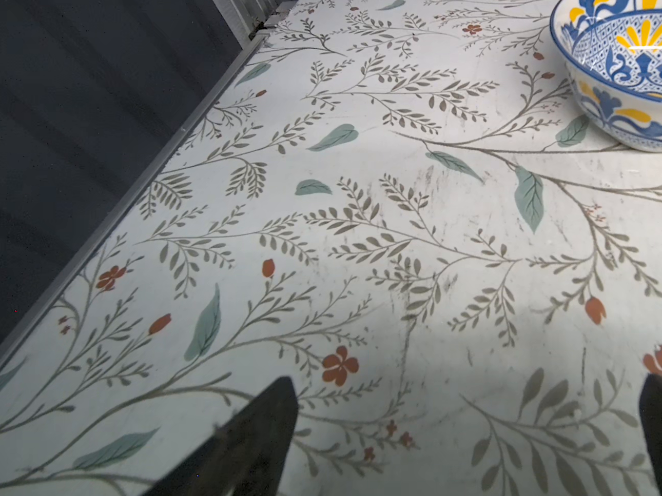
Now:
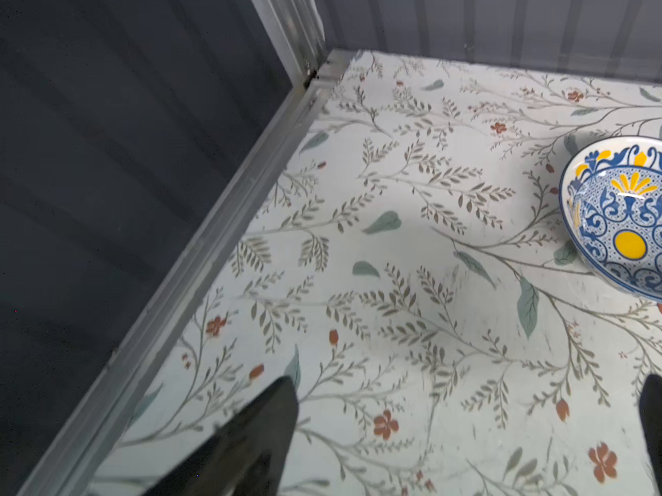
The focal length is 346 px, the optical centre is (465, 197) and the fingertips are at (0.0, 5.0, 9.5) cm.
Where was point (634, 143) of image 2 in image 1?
out of view
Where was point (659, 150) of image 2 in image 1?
out of view
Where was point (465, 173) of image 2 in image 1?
[435, 75]
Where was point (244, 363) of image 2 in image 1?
[144, 316]
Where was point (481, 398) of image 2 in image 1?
[476, 313]
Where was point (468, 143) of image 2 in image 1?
[437, 48]
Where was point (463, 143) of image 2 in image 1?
[431, 49]
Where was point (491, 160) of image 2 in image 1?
[467, 59]
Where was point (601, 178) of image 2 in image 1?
[603, 33]
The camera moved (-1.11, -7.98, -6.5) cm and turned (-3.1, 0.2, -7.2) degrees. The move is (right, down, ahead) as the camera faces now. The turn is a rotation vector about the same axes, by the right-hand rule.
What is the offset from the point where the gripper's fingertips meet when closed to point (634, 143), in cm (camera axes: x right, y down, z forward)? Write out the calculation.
Match in image 1: out of view, so can't triangulate
Depth by eye ≈ 26.2 cm
Right of the camera ≈ 12.8 cm
Down from the camera ≈ -3.8 cm
Offset = (right, down, depth) - fingertips = (12.8, -3.8, 26.2) - (0.0, 5.0, 9.5) = (12.8, -8.8, 16.7) cm
Between the fingers? no
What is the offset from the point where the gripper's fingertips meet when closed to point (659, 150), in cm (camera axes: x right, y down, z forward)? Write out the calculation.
Match in image 1: out of view, so can't triangulate
Depth by eye ≈ 26.0 cm
Right of the camera ≈ 14.6 cm
Down from the camera ≈ -3.3 cm
Offset = (right, down, depth) - fingertips = (14.6, -3.3, 26.0) - (0.0, 5.0, 9.5) = (14.6, -8.3, 16.5) cm
Between the fingers? no
